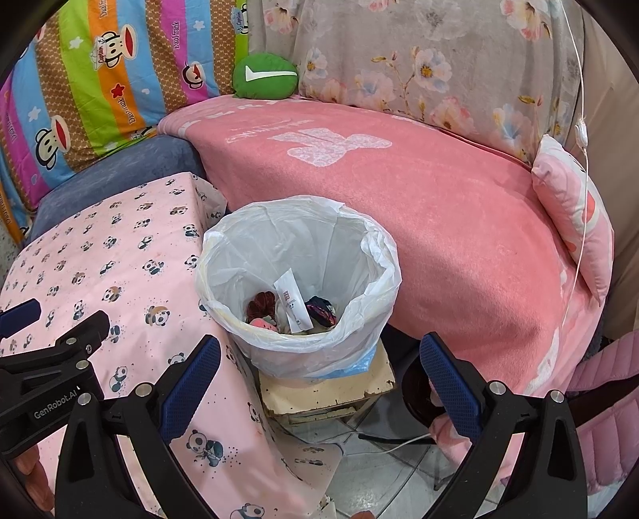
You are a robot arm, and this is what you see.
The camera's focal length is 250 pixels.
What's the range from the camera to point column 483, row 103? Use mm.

About 562mm.

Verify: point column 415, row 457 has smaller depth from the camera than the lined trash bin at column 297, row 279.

No.

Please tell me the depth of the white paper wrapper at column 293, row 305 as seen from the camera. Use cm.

About 43.7cm.

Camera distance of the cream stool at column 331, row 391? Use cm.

About 43.1cm.

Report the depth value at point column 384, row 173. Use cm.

About 43.4cm.

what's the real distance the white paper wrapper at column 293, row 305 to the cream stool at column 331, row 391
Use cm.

About 18.2cm.

